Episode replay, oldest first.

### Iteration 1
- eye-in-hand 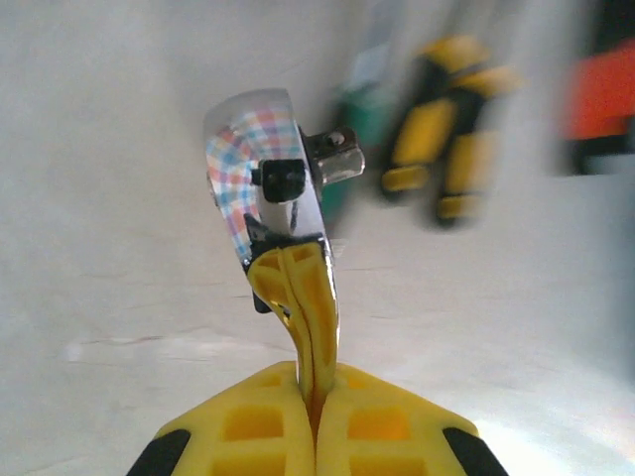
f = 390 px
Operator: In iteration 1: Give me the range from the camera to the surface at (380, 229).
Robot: Maybe 15.8 centimeters.
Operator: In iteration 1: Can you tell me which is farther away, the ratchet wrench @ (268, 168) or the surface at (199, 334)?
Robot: The surface at (199, 334) is the farther one.

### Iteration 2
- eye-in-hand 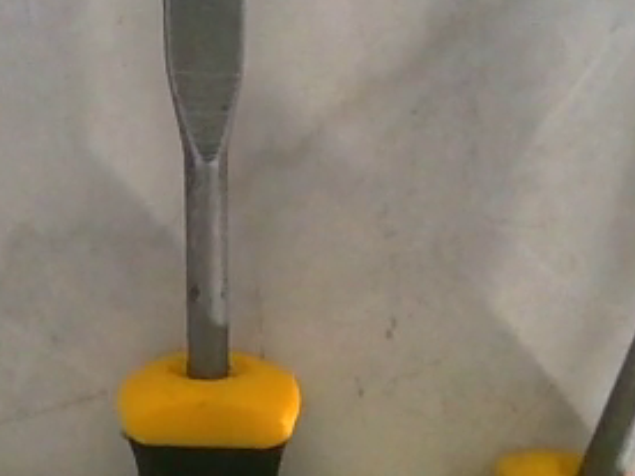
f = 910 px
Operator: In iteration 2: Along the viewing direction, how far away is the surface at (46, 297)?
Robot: Estimated at 9.0 centimeters.
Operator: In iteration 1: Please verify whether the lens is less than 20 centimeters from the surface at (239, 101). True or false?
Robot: true

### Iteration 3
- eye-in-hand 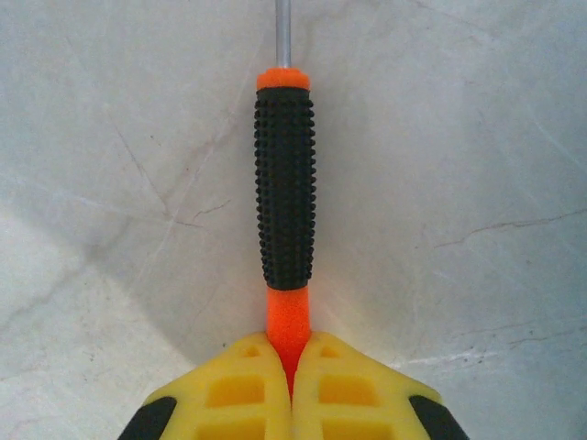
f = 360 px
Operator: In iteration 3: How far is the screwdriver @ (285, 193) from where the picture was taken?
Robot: It's 7.6 centimeters away.
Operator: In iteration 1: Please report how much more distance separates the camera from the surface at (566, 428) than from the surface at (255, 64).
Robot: About 9.1 centimeters.
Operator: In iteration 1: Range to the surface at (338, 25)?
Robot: About 13.4 centimeters from the camera.
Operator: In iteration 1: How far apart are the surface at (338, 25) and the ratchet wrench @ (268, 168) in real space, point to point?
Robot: Roughly 9.0 centimeters in a straight line.
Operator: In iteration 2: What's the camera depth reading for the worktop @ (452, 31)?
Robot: Depth: 8.5 centimeters.
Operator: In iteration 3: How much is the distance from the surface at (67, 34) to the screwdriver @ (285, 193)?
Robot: 6.1 centimeters or so.
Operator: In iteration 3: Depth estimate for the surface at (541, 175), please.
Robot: Approximately 8.3 centimeters.
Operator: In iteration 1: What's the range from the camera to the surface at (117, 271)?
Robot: 13.7 centimeters from the camera.
